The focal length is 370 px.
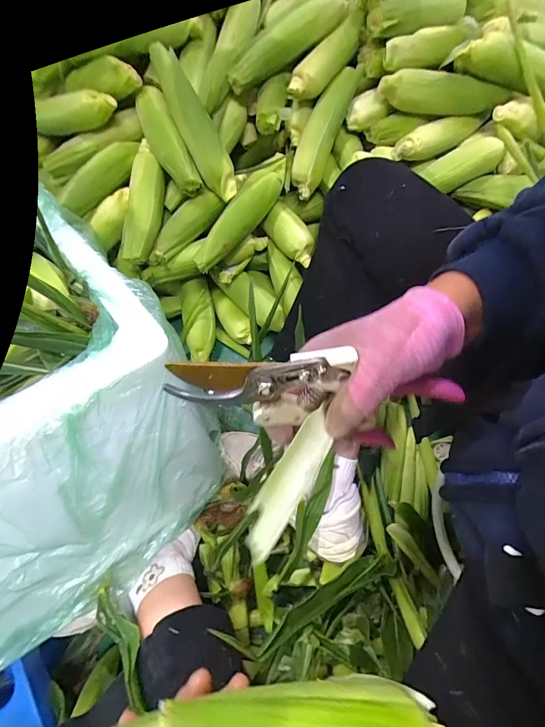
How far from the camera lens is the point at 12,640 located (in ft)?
1.279

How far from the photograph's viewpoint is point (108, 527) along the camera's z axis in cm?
40.4

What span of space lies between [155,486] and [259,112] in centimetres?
59.2

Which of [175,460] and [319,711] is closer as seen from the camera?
[319,711]

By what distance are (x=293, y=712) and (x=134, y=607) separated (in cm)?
32.9

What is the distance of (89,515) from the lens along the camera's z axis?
35.9cm

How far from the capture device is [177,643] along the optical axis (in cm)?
41.4

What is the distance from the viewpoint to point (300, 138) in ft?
2.164

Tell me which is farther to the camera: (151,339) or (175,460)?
(175,460)

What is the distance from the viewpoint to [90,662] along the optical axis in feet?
1.802

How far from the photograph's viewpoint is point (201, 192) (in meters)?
0.622

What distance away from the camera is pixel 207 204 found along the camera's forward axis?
637 mm

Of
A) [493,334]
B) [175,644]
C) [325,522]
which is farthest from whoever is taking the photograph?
[325,522]

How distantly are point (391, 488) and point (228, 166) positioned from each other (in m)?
0.583

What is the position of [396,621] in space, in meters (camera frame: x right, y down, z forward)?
(0.163, 0.337, 0.489)

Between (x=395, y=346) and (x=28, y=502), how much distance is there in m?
0.297

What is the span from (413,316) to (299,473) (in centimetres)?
12.4

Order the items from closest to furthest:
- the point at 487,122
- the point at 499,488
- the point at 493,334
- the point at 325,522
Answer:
the point at 499,488
the point at 493,334
the point at 325,522
the point at 487,122

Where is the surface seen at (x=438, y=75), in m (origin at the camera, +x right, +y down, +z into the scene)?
(0.243, -0.422, 0.548)

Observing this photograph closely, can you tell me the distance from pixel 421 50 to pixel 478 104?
15.9 centimetres

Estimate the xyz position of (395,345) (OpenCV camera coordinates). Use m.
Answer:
(0.075, -0.011, 0.228)

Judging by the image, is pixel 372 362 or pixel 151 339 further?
pixel 151 339

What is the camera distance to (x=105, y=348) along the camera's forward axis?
0.310 metres
